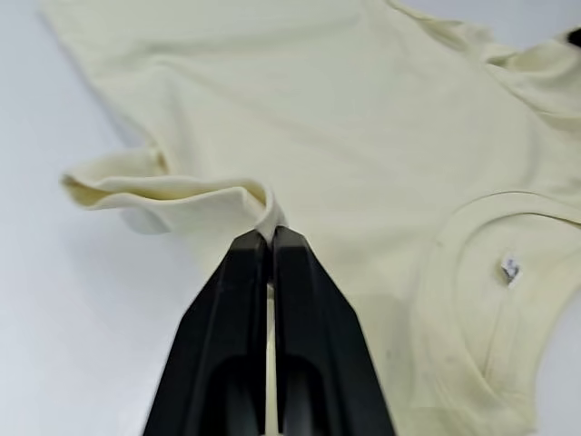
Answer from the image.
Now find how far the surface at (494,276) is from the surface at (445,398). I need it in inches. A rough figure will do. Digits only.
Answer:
4
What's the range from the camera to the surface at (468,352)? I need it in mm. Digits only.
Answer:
164
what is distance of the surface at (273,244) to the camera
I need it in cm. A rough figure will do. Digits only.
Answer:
8
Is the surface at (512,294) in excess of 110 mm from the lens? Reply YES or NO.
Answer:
YES
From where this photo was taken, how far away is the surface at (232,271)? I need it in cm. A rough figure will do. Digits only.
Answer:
7
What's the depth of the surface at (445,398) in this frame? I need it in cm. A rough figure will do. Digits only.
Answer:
16
